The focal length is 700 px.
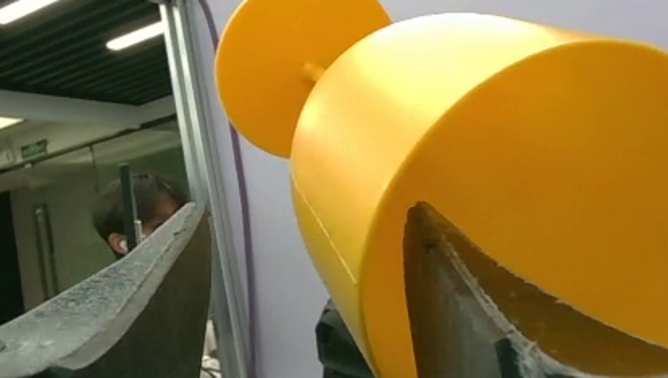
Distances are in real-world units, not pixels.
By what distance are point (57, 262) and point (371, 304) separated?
518.7 centimetres

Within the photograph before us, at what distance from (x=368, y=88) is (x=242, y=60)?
0.102m

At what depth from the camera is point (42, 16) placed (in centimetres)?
364.6

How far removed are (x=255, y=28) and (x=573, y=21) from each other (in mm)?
493

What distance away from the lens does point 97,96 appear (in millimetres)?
5117

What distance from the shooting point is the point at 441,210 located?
0.146 metres

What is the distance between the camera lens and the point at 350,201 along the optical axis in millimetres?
152

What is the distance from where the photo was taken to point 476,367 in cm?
8.7

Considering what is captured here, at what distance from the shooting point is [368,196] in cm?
14.6

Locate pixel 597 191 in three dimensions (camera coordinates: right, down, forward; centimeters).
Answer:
(5.7, 0.0, 15.3)

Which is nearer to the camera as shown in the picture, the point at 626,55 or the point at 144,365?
the point at 144,365

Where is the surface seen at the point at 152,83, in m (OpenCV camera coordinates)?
(-1.340, -0.781, 5.067)

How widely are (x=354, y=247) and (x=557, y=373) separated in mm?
87

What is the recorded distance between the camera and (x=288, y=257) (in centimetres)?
81.6

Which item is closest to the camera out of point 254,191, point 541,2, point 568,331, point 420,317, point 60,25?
point 568,331

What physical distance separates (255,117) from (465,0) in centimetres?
49.9

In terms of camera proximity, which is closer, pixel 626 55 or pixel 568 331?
pixel 568 331

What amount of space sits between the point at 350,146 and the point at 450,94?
0.030m

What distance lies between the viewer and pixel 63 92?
193.75 inches

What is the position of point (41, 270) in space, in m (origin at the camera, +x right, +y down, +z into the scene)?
(-2.066, 0.571, 4.905)

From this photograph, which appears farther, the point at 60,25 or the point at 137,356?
the point at 60,25

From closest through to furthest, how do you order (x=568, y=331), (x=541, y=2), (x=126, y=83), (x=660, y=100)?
1. (x=568, y=331)
2. (x=660, y=100)
3. (x=541, y=2)
4. (x=126, y=83)

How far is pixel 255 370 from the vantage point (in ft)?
2.740
